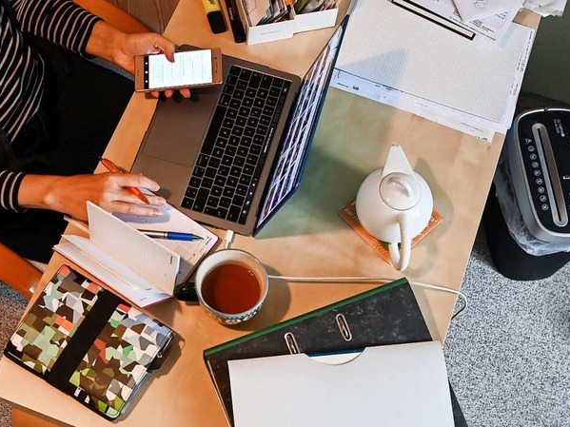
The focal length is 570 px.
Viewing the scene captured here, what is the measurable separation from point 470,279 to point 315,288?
89cm

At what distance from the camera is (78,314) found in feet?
2.72

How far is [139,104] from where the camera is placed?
100cm

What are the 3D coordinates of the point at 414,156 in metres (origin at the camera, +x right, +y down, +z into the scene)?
(0.22, -0.10, 0.99)

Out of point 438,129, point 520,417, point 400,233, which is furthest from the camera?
point 520,417

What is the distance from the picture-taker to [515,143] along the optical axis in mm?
1384

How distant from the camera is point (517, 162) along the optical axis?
138 cm

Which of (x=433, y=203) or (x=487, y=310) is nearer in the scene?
(x=433, y=203)

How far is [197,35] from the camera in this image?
1064 mm

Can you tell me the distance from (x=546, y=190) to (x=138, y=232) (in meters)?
0.98

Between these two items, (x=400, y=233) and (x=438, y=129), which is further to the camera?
(x=438, y=129)

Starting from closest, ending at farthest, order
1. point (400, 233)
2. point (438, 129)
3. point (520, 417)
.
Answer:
point (400, 233) < point (438, 129) < point (520, 417)

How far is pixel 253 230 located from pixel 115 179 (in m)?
0.23

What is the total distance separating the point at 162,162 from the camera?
37.3 inches

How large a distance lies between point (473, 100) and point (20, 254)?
2.86 ft

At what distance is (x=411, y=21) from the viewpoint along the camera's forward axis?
1.07 m

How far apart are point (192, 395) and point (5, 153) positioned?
60 cm

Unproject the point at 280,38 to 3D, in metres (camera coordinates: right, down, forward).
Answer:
(-0.01, -0.32, 1.05)

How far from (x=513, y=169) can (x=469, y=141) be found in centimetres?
46

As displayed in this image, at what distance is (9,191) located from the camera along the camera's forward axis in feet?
3.13

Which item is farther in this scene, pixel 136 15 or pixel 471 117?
pixel 136 15

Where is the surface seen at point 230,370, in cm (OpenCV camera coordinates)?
(-7, 22, 78)

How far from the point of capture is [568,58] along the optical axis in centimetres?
163
